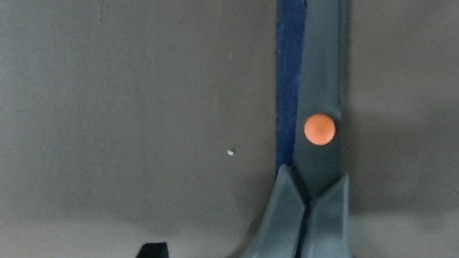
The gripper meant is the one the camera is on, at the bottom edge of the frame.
Would the gripper still be short of the scissors @ (306, 213) after advancing 3.3 centimeters in the direction it points? Yes or no?

no

